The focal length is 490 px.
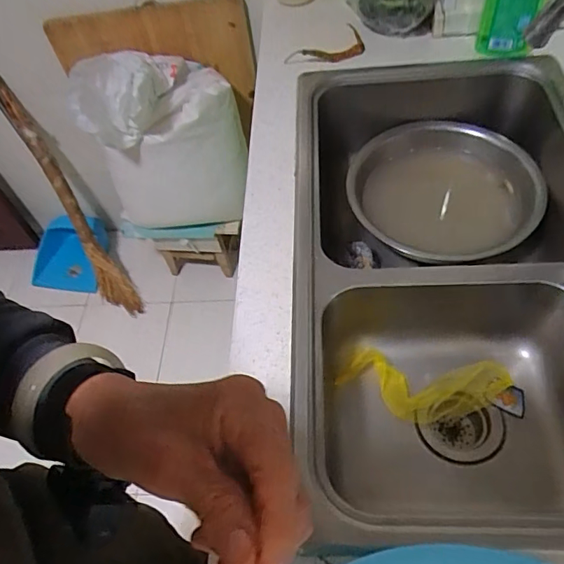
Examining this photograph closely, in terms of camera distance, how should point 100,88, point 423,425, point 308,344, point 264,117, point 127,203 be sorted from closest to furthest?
point 308,344 < point 423,425 < point 264,117 < point 100,88 < point 127,203

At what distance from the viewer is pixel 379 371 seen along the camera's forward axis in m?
0.675

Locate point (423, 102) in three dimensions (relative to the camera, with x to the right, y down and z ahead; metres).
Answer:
(0.261, -0.330, 0.900)

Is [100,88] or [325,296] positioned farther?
[100,88]

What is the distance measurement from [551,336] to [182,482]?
0.559m

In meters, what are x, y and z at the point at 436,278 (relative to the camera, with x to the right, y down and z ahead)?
(0.194, -0.004, 0.613)

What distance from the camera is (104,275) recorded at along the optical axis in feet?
5.282

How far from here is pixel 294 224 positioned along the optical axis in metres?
0.685

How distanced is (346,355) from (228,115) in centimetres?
71.2

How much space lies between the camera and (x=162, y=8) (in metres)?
1.150

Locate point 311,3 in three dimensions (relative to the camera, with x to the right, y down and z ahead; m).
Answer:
(0.066, -0.633, 1.113)

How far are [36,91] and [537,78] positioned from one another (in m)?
1.163

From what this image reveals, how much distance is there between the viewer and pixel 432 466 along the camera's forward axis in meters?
0.617

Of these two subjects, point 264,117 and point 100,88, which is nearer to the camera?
point 264,117

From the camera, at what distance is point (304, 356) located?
0.555m

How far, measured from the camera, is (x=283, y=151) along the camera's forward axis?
2.599ft

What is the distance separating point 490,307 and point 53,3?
114.7 cm

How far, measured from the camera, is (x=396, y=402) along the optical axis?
65.9 centimetres

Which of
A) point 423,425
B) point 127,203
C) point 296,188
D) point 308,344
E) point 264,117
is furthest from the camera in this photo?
point 127,203

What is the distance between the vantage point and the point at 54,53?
3.927ft

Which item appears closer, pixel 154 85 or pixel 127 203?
pixel 154 85

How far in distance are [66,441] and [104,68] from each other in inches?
37.97

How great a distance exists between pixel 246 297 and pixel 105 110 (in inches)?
28.43
